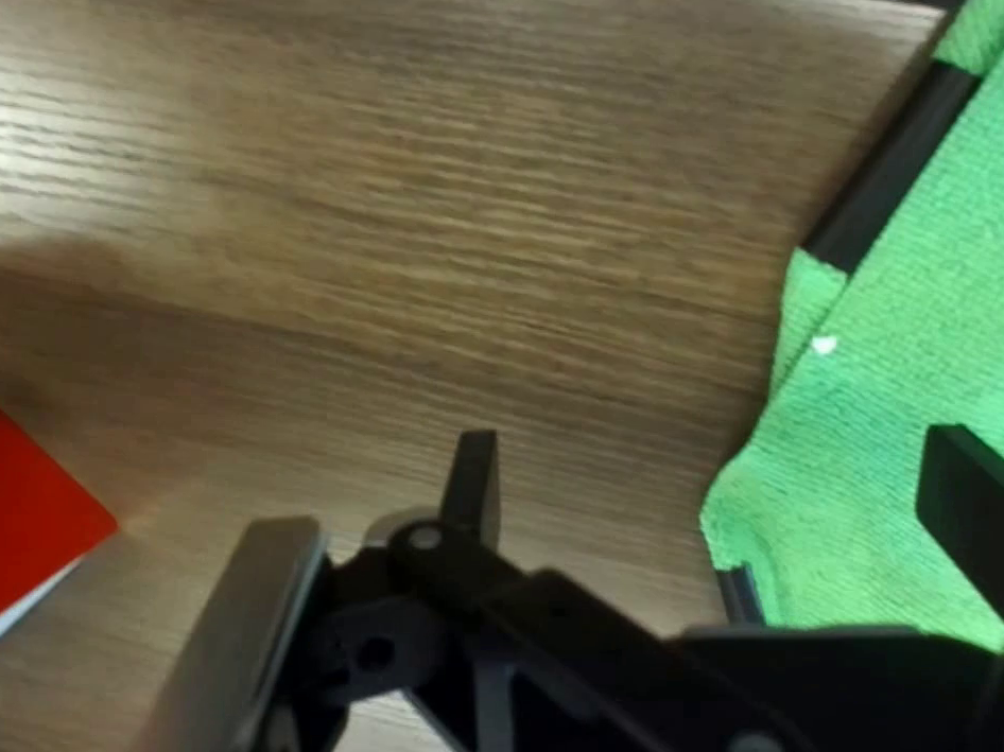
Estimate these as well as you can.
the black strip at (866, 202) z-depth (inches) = 7
